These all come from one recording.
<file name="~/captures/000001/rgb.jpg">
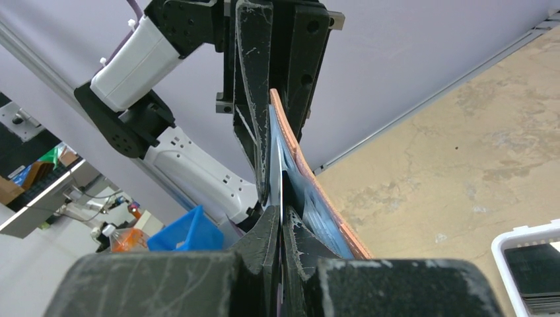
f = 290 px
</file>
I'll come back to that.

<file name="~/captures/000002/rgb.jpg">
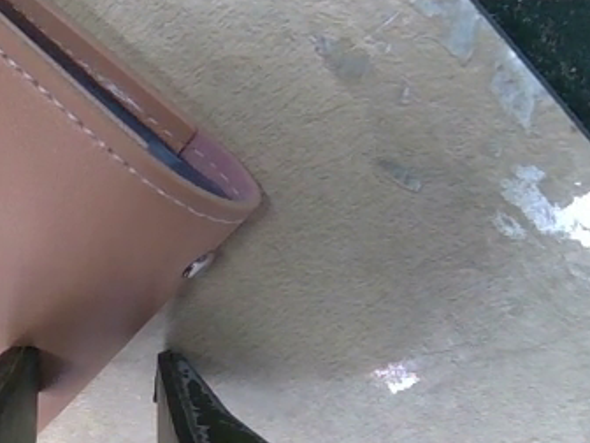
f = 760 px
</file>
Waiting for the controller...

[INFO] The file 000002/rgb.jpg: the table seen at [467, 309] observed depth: 13.5 cm
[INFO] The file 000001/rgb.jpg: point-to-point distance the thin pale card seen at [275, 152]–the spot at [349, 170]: 55.3 cm
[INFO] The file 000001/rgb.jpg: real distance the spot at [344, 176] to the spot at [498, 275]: 37.0 cm
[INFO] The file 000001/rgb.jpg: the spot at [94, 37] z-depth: 64.0 cm
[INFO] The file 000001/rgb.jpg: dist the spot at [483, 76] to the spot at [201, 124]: 67.4 cm
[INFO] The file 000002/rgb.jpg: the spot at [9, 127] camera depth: 11.2 cm
